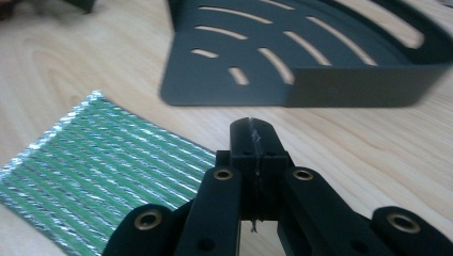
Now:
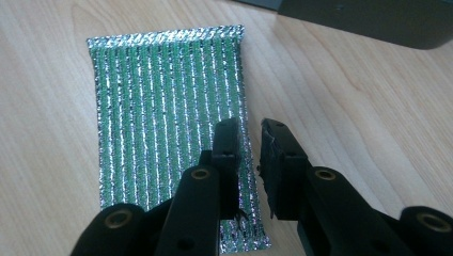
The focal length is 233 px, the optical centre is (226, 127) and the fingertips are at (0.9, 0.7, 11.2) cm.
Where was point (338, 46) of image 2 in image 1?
[344, 120]
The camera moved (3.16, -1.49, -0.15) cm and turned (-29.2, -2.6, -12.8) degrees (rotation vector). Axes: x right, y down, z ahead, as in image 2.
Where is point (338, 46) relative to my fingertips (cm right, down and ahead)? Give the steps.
Match in image 1: (344, 120)
Lens distortion: small
Without the rotation = (344, 120) rotated by (29.2, 2.6, 12.8) degrees = (387, 22)
Disparity in x = 387 - 338 = 49 px
Pixels from centre = 387 - 226 = 161 px
Depth = (focal length * move right - pixels from centre * move ahead) / disparity = (233 * 3.16 - 161 * (-0.15)) / 49 = (736.28 - (-24.15)) / 49 = 760.43 / 49 = 15.5 cm
Right of the camera = (x - centre x) * depth / focal length = (338 - 226) * 15.5 / 233 = 7.5 cm
Down from the camera = (y - centre y) * depth / focal length = (46 - 127) * 15.5 / 233 = -5.4 cm
Offset = (right, down, depth) - fingertips = (7.5, -5.4, 15.5) - (0.9, 0.7, 11.2) = (6.6, -6.1, 4.3) cm
Between the fingers? no
